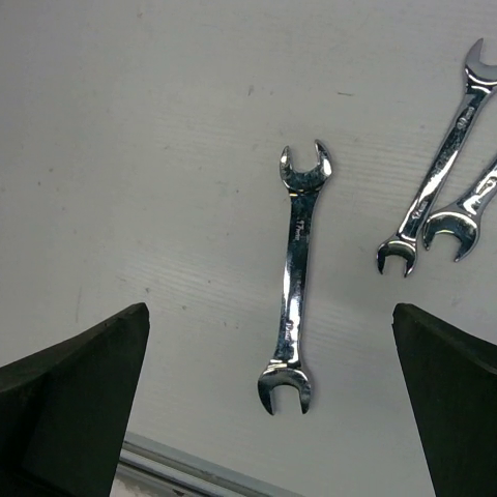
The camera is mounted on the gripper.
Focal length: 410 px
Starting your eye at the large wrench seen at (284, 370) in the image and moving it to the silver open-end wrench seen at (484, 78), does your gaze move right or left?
right
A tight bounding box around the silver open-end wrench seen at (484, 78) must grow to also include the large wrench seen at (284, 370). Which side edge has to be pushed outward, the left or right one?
left
